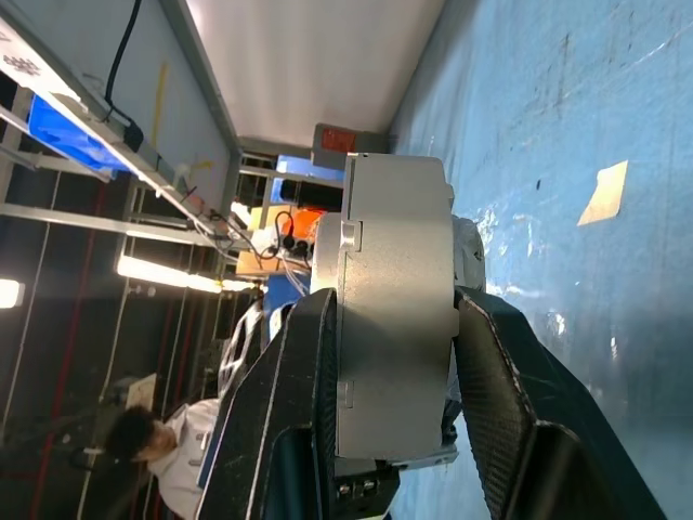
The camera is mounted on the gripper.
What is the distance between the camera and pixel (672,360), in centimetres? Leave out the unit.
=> 14.2
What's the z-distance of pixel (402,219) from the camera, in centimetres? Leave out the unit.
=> 9.9
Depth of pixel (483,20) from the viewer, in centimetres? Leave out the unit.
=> 44.6
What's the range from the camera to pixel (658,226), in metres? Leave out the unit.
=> 0.159
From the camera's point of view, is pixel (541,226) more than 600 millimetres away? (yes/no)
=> No.
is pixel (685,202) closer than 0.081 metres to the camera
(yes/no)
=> No.
